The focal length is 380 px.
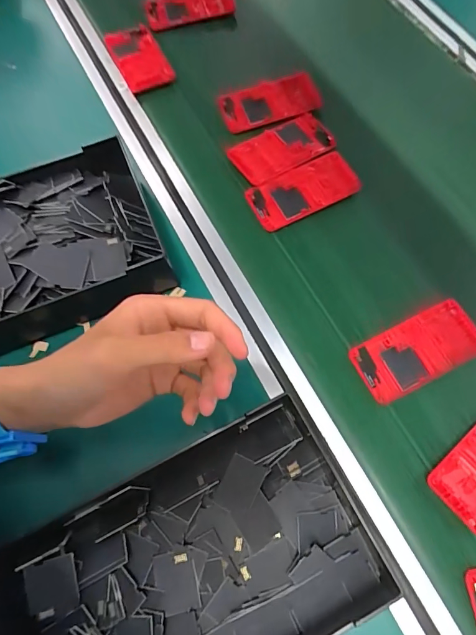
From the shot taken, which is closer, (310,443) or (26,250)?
(310,443)

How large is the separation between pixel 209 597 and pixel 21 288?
30.9cm

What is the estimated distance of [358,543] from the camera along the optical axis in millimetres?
266

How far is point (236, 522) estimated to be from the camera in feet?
0.94

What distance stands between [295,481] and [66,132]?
28.55 inches

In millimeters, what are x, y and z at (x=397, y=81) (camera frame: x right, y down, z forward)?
(390, -561, 950)

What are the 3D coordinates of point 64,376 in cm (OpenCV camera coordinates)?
(-11.0, 4.0, 26.0)

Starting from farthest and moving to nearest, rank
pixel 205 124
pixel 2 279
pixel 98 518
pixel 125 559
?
pixel 205 124, pixel 2 279, pixel 98 518, pixel 125 559

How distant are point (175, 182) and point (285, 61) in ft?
1.21

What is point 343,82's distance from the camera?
992mm

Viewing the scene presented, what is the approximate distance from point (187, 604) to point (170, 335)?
20.2 centimetres

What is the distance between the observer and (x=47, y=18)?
603 millimetres

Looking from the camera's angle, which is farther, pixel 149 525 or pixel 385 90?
pixel 385 90

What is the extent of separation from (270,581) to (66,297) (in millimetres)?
293

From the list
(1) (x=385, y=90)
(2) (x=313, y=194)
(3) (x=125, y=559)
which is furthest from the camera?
(1) (x=385, y=90)

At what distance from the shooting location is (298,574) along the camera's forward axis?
0.26 meters

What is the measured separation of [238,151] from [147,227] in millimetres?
151

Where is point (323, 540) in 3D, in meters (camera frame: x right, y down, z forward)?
(0.066, 0.172, 0.274)

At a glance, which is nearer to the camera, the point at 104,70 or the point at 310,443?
the point at 310,443

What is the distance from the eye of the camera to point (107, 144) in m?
0.44

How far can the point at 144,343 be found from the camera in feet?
0.81

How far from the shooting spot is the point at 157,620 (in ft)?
0.86

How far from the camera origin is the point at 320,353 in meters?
0.36
